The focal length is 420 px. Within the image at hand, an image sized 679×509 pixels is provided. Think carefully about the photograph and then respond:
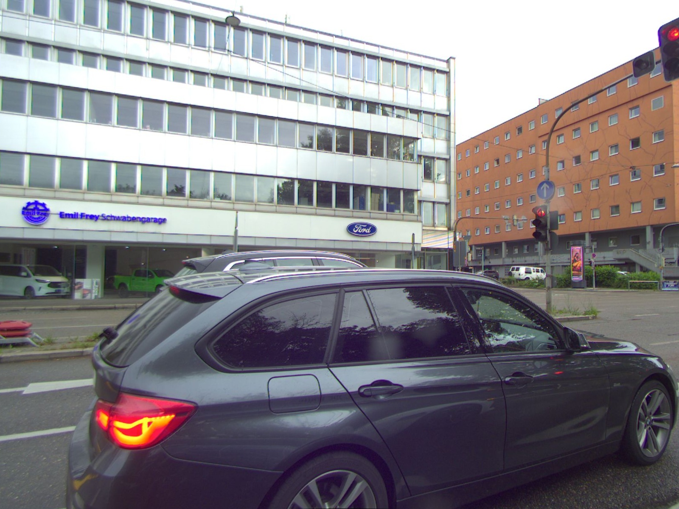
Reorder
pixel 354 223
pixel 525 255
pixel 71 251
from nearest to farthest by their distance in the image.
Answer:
1. pixel 354 223
2. pixel 71 251
3. pixel 525 255

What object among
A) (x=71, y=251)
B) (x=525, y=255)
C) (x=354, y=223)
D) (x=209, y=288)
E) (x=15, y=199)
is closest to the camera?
(x=209, y=288)

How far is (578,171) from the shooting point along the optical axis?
59.7m

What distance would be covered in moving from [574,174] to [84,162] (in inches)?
2417

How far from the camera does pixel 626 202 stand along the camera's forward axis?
53035 mm

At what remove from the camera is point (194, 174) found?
83.9ft

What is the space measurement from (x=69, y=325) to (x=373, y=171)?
2061 centimetres

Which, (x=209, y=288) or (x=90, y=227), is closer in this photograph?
(x=209, y=288)

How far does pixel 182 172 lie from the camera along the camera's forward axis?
2547cm

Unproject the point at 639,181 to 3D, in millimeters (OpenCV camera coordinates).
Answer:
(37679, -8816, 51450)

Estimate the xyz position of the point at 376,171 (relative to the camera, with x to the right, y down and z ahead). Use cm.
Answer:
(246, -530, 2780)

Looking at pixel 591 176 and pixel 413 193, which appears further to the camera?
pixel 591 176

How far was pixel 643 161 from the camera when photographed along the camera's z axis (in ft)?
167

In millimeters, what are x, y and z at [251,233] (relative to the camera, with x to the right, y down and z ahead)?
(-5135, -1176, 24831)

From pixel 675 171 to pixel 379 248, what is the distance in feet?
141

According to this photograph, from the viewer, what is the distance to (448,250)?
3347cm

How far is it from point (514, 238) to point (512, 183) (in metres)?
9.95

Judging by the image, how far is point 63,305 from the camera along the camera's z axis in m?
18.3

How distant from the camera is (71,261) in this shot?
34.5 metres

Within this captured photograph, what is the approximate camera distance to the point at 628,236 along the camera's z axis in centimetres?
5604

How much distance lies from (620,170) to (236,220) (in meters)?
52.5

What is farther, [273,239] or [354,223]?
[354,223]

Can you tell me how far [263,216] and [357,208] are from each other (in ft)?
20.1
